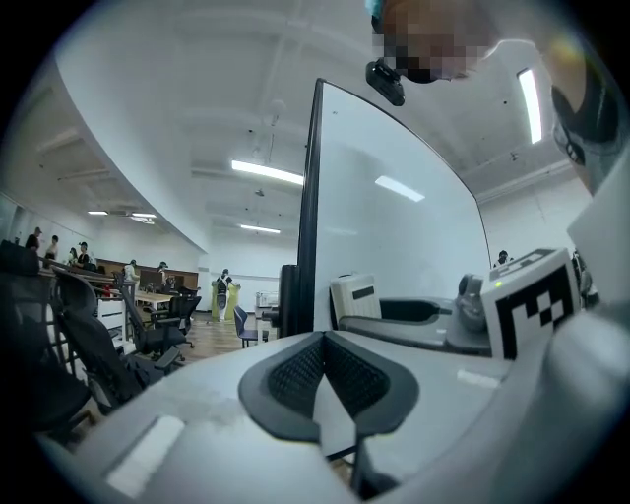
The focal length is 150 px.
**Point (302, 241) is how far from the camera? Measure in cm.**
19cm

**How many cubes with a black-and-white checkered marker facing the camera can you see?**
There is one.

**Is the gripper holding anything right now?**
No, nothing visible

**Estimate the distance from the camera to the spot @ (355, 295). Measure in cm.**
16cm

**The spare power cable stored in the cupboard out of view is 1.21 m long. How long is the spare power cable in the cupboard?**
1.21 m

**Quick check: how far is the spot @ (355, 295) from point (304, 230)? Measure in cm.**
10cm

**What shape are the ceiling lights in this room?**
They are long, narrow rectangles.

